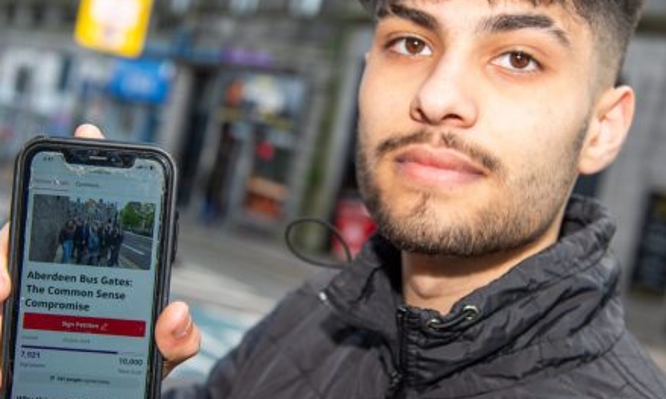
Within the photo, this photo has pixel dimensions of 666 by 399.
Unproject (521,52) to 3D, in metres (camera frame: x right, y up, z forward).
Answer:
(0.40, 0.31, 1.68)

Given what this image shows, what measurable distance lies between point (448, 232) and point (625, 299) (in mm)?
12619

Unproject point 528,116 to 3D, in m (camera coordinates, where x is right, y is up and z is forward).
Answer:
(0.41, 0.18, 1.67)

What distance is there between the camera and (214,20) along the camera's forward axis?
21335 millimetres

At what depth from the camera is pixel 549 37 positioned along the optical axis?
5.49 ft

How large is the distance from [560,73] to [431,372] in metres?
0.68

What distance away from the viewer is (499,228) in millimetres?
1662

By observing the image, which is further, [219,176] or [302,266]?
[219,176]

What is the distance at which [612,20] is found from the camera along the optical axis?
5.77 feet

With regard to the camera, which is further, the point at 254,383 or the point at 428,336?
the point at 254,383

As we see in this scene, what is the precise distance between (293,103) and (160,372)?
17.1 meters

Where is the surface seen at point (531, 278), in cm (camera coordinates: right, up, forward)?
(40, -16, 159)

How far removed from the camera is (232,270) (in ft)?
43.2

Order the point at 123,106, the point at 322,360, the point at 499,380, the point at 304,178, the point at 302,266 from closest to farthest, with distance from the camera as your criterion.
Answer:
the point at 499,380 < the point at 322,360 < the point at 302,266 < the point at 304,178 < the point at 123,106

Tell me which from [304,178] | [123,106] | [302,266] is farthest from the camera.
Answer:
[123,106]

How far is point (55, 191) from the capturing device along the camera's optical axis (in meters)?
1.71

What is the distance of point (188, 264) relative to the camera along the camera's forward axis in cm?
1278

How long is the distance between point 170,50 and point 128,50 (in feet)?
11.5

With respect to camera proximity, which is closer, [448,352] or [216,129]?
[448,352]

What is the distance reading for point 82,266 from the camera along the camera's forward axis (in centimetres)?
172

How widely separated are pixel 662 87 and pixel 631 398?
42.8ft

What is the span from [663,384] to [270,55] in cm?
1837

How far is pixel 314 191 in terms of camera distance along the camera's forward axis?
17.7m
